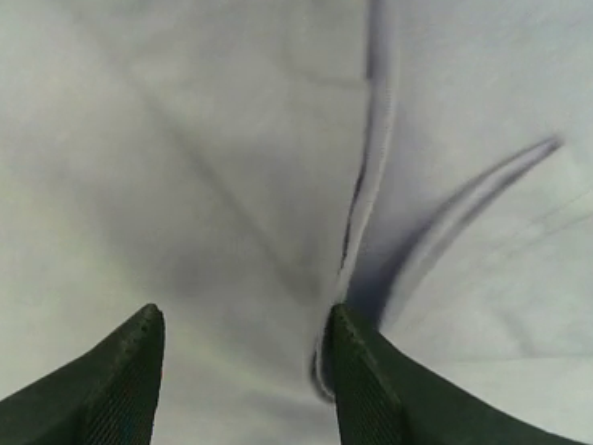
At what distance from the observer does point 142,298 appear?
18.5 centimetres

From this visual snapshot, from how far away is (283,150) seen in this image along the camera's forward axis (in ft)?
0.54

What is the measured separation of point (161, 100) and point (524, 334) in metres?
0.12

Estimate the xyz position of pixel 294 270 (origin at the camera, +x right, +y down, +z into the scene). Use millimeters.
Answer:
(-1, 14, 180)

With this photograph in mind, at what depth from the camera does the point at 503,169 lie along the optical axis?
0.546 feet

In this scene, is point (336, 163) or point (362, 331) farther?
point (336, 163)

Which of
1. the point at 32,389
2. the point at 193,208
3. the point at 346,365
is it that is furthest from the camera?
the point at 193,208

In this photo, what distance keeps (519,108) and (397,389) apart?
9.4 centimetres

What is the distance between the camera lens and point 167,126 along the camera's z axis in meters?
0.16

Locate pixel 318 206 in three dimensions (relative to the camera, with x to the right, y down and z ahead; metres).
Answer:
(0.006, -0.004, 0.172)

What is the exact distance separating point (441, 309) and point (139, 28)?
112 millimetres

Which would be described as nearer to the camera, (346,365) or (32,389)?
(32,389)

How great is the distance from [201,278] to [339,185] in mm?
48

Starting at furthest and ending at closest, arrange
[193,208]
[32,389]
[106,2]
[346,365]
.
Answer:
1. [193,208]
2. [106,2]
3. [346,365]
4. [32,389]

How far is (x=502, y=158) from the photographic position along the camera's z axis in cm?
16.5

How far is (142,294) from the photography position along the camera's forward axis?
0.18 meters

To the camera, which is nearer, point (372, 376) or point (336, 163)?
point (372, 376)

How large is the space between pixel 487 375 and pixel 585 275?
1.60 inches

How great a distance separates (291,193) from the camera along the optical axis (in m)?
0.17

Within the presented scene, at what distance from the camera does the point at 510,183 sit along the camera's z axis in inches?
6.61

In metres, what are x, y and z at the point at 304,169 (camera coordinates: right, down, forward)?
(0.002, -0.014, 0.168)

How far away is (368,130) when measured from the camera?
0.16 metres

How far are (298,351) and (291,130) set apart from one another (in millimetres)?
68
